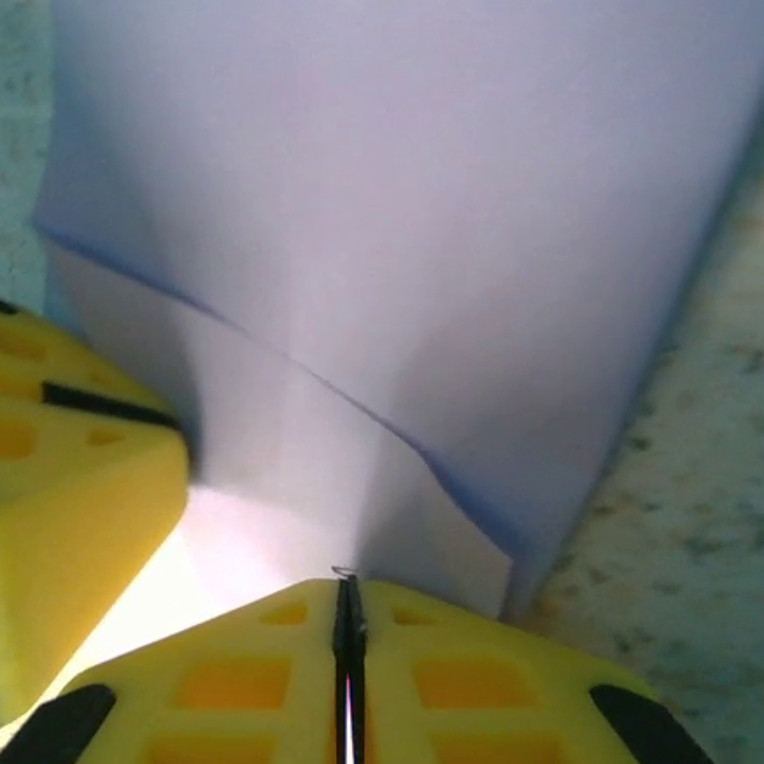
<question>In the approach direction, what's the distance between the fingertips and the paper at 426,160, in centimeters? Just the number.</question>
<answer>0.7</answer>
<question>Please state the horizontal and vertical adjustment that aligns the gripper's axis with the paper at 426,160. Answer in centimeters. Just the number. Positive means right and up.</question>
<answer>(0.8, 5.9)</answer>
